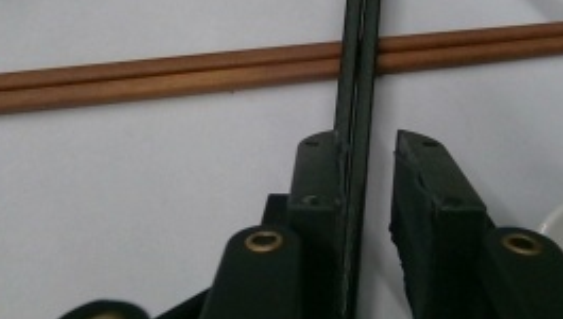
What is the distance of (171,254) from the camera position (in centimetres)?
14.3

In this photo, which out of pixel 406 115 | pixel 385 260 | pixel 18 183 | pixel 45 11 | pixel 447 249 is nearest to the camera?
pixel 447 249

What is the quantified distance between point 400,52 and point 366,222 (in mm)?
60

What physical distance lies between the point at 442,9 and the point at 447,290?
11.5 cm

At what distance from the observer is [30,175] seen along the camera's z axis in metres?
0.164

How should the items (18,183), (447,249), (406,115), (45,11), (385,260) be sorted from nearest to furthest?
(447,249) < (385,260) < (406,115) < (18,183) < (45,11)

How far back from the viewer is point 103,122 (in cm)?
16.5

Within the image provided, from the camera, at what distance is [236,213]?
0.143 m

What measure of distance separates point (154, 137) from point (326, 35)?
0.068 meters

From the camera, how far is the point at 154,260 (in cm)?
14.3

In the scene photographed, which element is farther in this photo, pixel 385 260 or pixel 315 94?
pixel 315 94

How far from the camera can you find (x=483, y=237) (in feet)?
0.221

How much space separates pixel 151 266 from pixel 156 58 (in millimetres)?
70

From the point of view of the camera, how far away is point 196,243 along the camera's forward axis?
0.468ft

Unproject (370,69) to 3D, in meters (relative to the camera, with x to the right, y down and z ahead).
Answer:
(0.028, -0.029, 0.144)

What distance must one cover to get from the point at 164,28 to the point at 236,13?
0.028m

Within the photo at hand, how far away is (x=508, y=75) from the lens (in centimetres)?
14.0

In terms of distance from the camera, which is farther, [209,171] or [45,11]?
[45,11]

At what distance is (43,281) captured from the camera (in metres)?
0.149

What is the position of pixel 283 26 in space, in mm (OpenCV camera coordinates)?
(1, -48, 164)

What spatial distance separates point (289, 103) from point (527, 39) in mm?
79

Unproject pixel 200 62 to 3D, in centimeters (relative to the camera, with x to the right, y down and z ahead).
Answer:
(-2.7, -3.3, 15.9)
